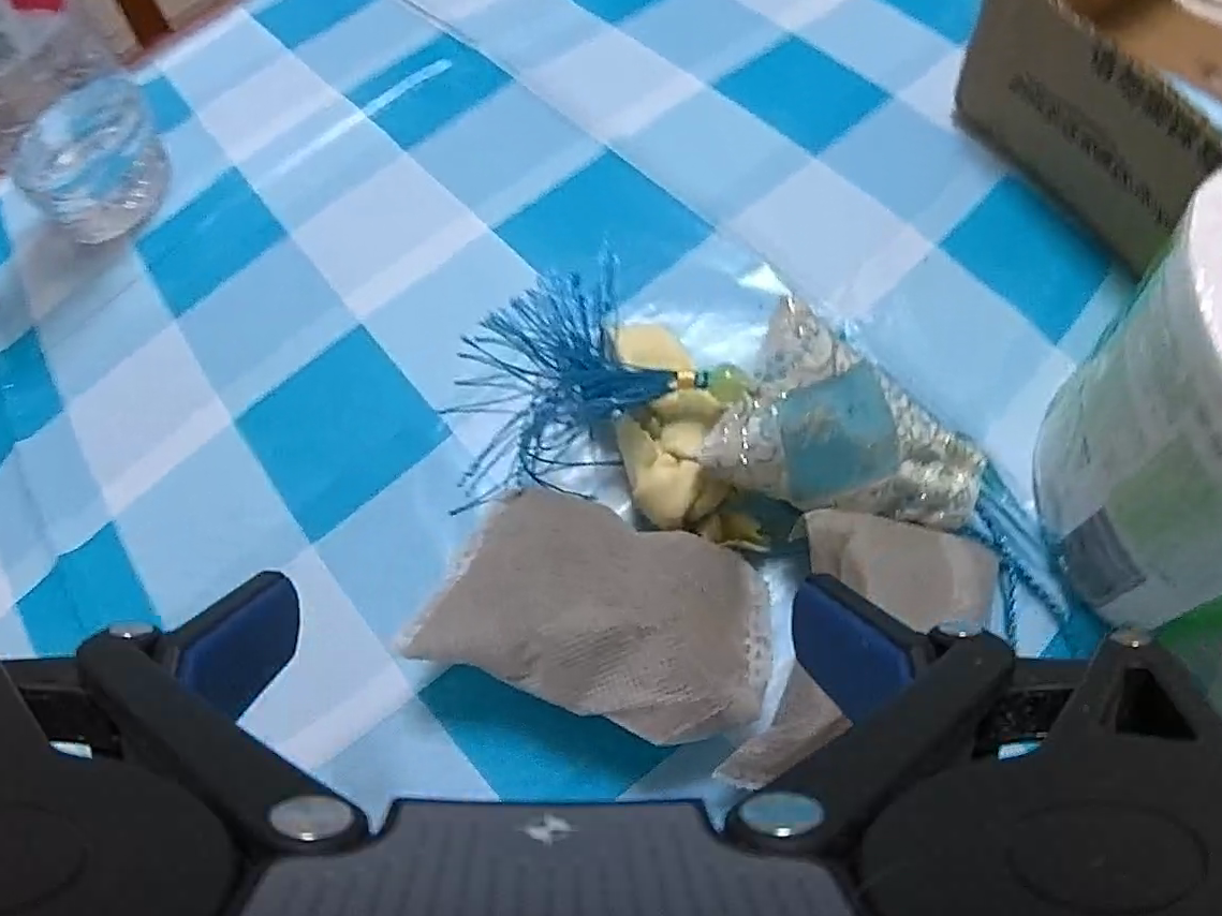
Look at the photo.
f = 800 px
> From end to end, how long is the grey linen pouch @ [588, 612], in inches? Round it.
I'd put the grey linen pouch @ [588, 612] at 3 in.
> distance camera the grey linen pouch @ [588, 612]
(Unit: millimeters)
Its depth is about 178 mm.
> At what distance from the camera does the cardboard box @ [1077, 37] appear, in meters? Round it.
That's 0.20 m.
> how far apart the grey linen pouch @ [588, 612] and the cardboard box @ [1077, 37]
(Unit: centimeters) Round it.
Somewhere around 24 cm.
